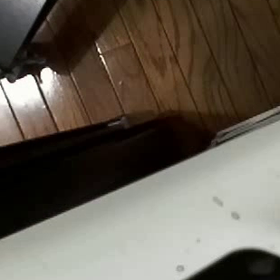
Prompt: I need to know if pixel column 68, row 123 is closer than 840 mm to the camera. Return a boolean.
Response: false

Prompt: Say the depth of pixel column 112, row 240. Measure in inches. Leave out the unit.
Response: 7.3

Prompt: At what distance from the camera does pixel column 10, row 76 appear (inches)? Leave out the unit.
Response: 45.9

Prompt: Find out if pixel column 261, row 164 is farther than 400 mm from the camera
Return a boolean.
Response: false

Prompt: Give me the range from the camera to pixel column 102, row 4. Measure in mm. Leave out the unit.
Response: 1162

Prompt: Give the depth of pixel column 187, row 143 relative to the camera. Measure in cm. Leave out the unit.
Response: 115.7

